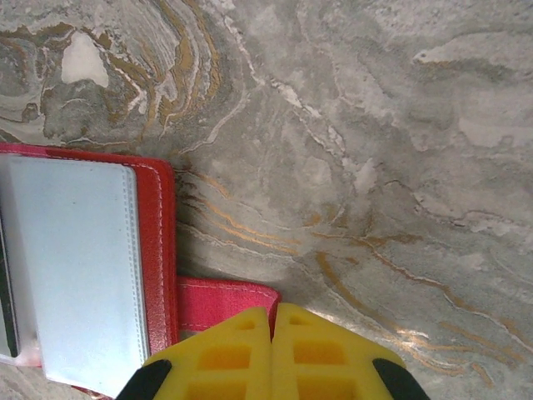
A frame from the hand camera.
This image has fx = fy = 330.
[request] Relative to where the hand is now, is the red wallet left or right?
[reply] Left.
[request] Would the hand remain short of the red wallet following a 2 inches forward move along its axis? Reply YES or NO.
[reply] NO.
